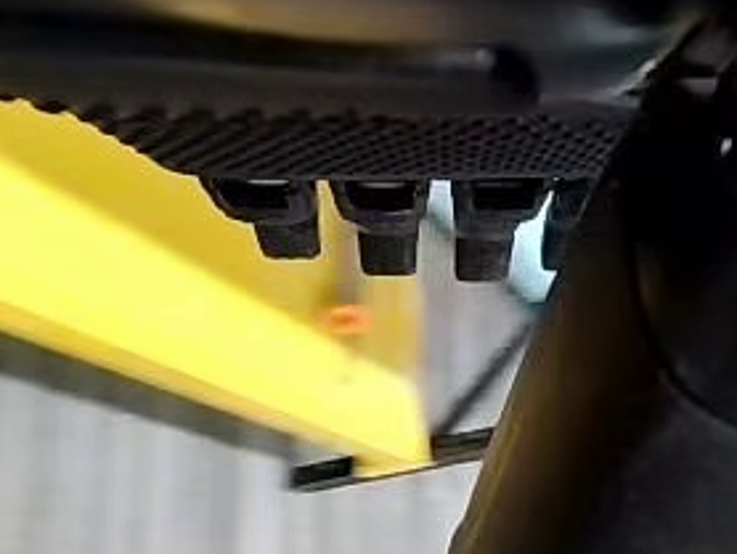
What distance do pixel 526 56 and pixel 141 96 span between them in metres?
0.032

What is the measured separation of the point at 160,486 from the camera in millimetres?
812

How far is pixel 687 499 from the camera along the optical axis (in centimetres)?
5.8

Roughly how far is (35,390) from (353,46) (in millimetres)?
731

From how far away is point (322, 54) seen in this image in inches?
2.54

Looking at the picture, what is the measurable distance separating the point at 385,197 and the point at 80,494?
26.96 inches

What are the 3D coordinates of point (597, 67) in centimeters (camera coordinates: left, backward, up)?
(-1.8, -6.2, 1.6)

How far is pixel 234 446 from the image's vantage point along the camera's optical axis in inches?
36.01

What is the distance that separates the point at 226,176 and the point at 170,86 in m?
0.029

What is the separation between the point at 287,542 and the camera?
0.941 meters

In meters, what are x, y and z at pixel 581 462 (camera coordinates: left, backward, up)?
(-0.017, -0.062, -0.015)

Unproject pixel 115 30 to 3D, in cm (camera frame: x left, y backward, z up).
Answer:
(1.9, -6.4, 1.8)

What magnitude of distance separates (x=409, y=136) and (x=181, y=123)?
0.074 feet

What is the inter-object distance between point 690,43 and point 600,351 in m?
0.024

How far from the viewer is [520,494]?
67 mm

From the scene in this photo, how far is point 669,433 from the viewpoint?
0.188ft

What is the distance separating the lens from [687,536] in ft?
0.193

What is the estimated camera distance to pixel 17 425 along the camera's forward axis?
700mm
